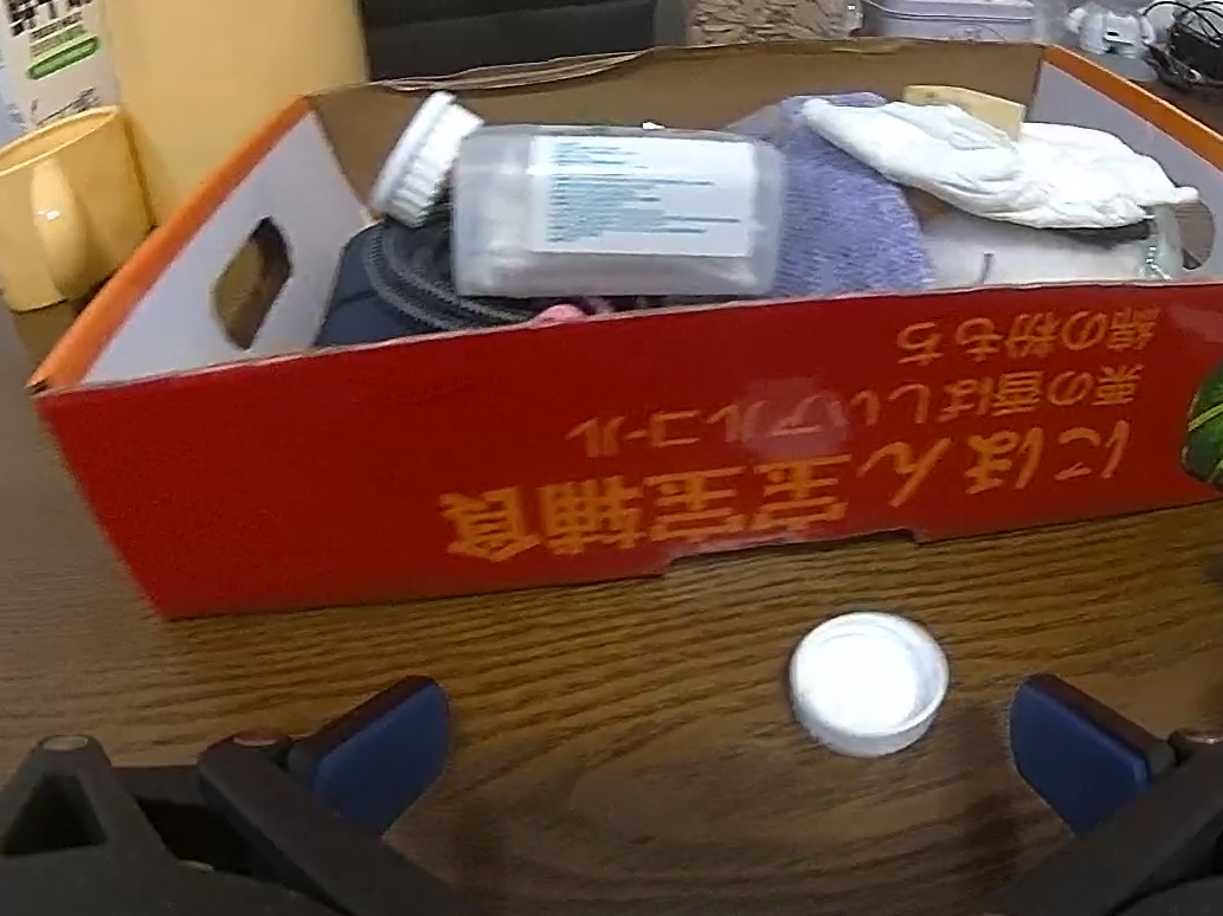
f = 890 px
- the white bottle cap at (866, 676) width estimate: 3 cm.
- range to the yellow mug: 29 cm.
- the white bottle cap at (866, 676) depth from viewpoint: 17 cm.
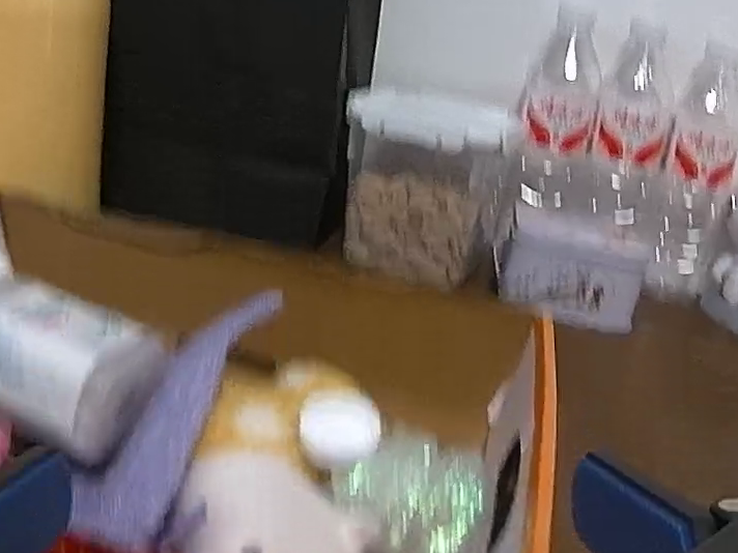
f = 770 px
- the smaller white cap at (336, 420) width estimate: 3 cm.
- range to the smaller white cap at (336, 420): 28 cm.
